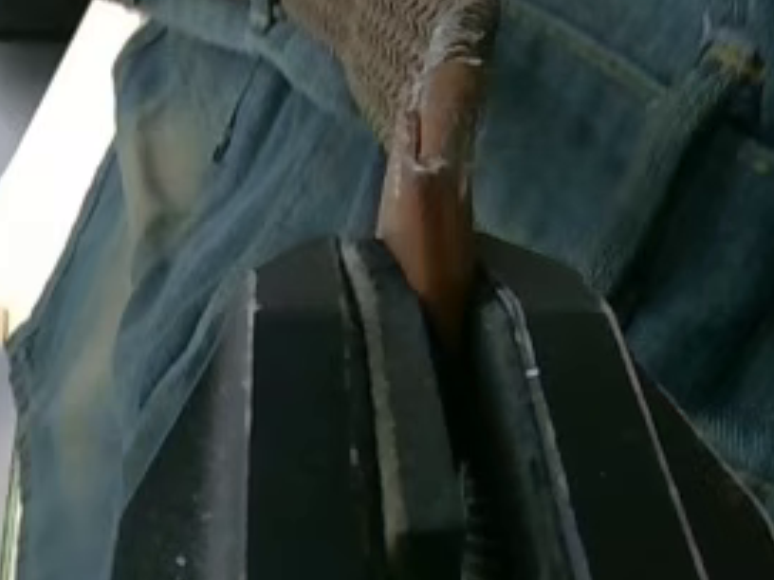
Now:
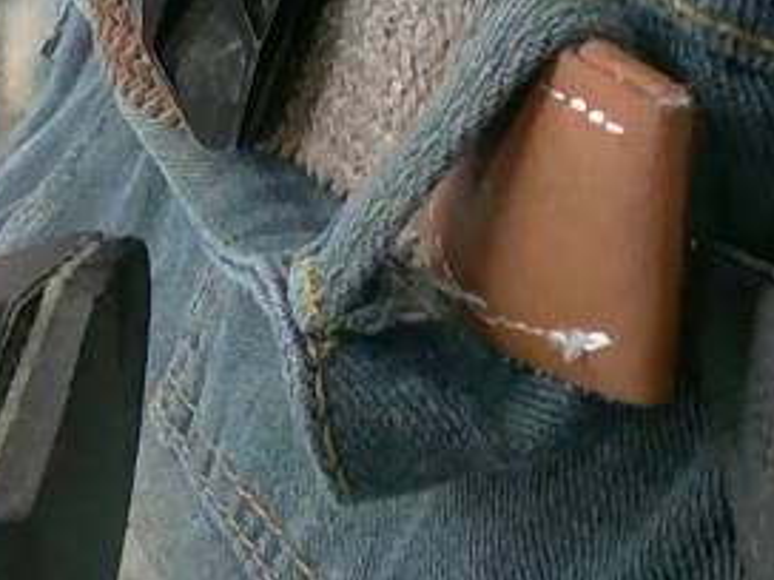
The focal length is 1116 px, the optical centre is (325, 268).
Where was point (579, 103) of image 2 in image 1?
moved
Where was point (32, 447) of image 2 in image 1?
on the gripper
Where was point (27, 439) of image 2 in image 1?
on the gripper
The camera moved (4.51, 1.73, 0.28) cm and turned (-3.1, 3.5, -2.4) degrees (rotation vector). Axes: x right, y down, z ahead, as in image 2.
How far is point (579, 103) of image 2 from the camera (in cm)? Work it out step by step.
Same point in image 1: it moved, so can't triangulate
Depth by eye: about 9.3 cm
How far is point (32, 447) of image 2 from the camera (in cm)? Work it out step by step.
Same point in image 1: it moves with the camera, so can't triangulate
Depth by eye: about 6.8 cm
